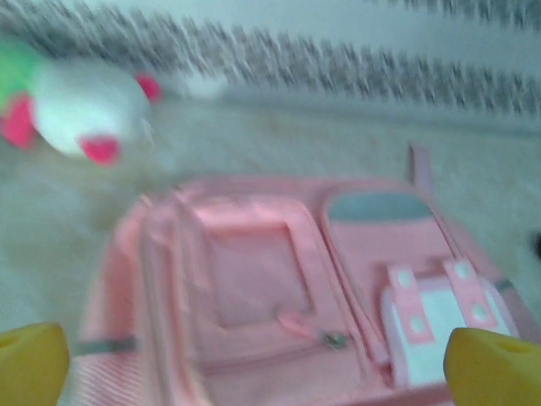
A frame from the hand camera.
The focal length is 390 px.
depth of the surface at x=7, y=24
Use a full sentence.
Measured from the camera, the surface at x=7, y=24 is 16.3 in away.
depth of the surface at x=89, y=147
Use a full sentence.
Measured from the camera, the surface at x=89, y=147 is 14.3 in away.
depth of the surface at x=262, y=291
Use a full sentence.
Measured from the camera, the surface at x=262, y=291 is 10.7 in away.
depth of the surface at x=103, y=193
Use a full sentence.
Measured from the camera, the surface at x=103, y=193 is 15.4 in away.
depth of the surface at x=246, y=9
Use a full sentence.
Measured from the camera, the surface at x=246, y=9 is 18.2 in away.
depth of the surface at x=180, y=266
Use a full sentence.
Measured from the camera, the surface at x=180, y=266 is 10.5 in away.
